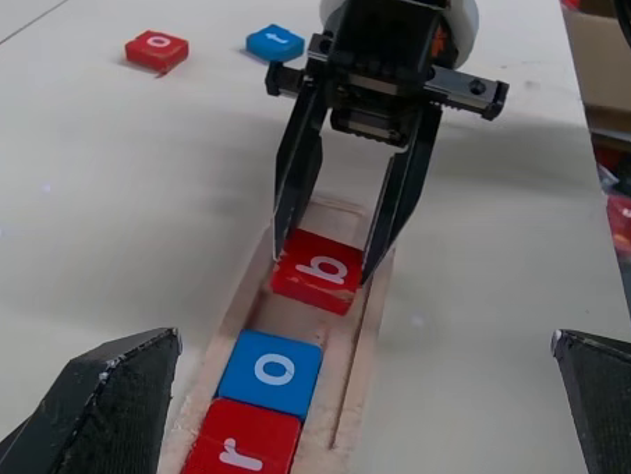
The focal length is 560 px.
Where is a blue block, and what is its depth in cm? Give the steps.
Position in the image: (272, 370)
Edge pixels: (230, 360), (313, 384)
Size in pixels = √((313 - 230)² + (384 - 360)²) = 86 px
True size ≈ 2.9 cm
Distance from the camera = focal length · true size / size in pixels = 560 · 2.9 / 86 = 18.9 cm
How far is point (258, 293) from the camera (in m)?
0.213
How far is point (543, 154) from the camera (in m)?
0.317
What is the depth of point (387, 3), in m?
0.188
